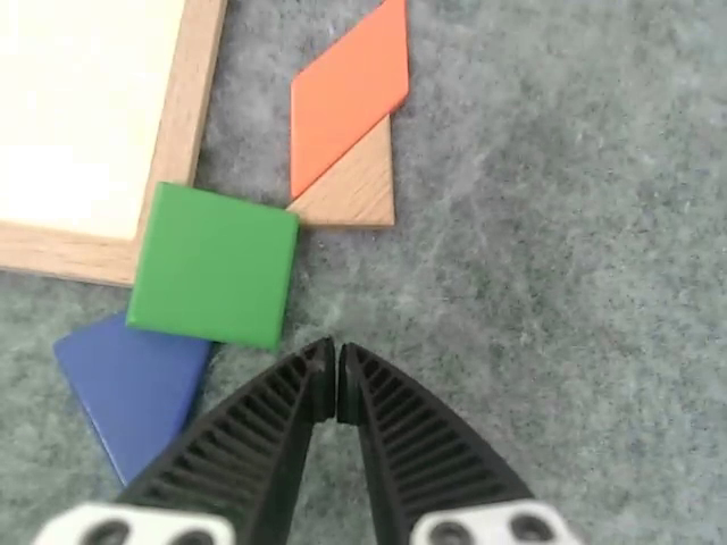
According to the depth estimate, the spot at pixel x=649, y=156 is 17 centimetres from the camera.
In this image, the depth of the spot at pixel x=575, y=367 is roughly 16 centimetres.
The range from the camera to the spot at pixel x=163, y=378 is 13 centimetres.
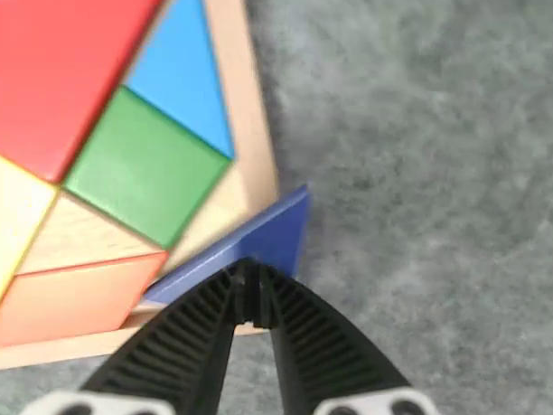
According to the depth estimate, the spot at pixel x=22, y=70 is 11 centimetres from the camera.
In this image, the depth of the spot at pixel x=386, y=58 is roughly 12 centimetres.
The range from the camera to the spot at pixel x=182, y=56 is 11 centimetres.
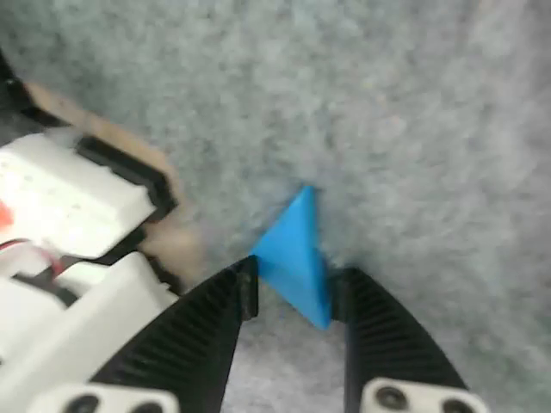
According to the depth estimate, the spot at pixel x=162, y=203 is 13 centimetres from the camera.
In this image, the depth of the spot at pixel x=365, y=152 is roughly 10 centimetres.
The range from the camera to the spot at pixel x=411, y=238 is 10 centimetres.
